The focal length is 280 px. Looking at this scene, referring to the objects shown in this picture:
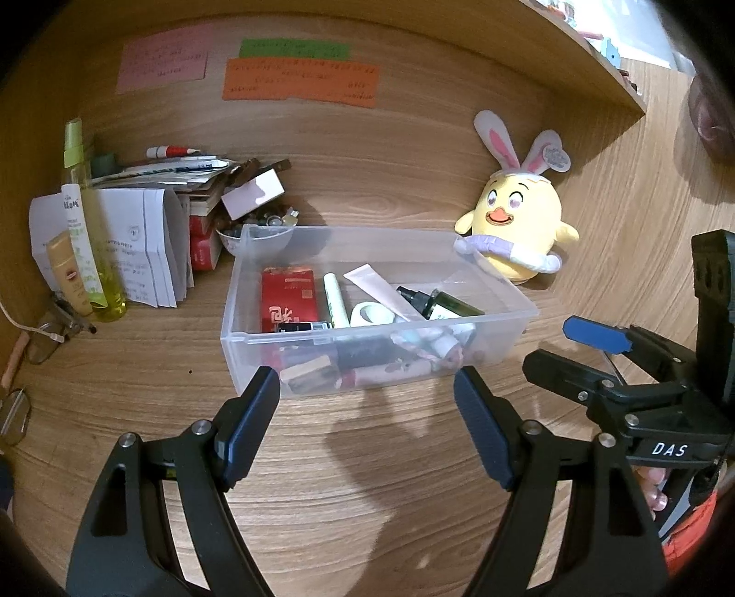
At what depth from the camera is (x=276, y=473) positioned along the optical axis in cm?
15.4

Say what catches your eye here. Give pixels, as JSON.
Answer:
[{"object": "clear bin", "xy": [294, 340]}]

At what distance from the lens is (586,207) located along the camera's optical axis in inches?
12.99

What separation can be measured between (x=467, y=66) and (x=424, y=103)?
10.5cm

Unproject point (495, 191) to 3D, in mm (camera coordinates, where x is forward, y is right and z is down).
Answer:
(377, 195, -160)

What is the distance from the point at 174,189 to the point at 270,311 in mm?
155

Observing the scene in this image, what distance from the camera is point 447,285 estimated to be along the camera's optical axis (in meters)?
0.366

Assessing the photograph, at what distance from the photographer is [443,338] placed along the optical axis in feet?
0.670

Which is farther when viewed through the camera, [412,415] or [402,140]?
[402,140]

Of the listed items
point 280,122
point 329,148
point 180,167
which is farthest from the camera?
point 329,148

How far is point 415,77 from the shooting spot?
0.311 meters

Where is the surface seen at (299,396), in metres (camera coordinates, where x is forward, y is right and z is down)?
(0.204, -0.053, 0.077)

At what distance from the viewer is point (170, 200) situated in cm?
20.6

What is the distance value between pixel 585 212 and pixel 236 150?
1.729ft

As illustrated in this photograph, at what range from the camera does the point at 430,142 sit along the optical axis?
1.251 feet

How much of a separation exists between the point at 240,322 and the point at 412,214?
1.149 feet

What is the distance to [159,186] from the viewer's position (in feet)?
0.638

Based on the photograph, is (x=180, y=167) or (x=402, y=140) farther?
(x=402, y=140)
